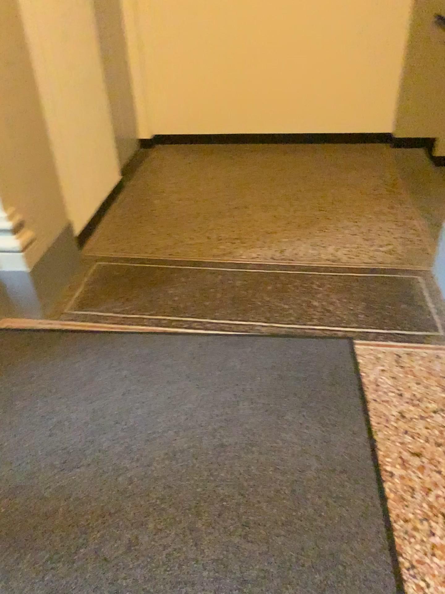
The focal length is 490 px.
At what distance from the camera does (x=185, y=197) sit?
365 centimetres

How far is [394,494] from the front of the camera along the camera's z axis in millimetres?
1584

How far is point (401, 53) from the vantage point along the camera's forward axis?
4.00 m

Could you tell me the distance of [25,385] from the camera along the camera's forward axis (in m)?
2.06

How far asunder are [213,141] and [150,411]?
3.31 m

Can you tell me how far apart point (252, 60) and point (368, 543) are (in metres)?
3.86

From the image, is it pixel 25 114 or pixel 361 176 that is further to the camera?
pixel 361 176

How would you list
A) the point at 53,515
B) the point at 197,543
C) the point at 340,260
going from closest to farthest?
the point at 197,543 → the point at 53,515 → the point at 340,260

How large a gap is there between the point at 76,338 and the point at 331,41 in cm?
328

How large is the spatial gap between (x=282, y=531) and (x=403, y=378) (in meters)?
0.85

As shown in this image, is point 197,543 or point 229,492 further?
point 229,492

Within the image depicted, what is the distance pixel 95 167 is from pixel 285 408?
2.32 metres

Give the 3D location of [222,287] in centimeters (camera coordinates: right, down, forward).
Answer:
(1, -2, 263)

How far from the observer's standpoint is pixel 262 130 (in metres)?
4.51

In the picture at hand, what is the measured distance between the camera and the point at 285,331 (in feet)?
7.52

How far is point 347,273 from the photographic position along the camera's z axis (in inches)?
107

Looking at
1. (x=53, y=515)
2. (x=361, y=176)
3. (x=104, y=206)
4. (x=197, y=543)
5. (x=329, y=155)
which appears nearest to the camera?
(x=197, y=543)

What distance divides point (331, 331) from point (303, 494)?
34.3 inches

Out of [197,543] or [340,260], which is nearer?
[197,543]

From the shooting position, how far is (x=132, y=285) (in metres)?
2.68

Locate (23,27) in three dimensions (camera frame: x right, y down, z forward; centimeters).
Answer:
(-95, -126, 237)

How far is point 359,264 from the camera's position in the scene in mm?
2781

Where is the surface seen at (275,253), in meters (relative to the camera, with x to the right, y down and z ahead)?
(0.32, -0.22, 2.92)
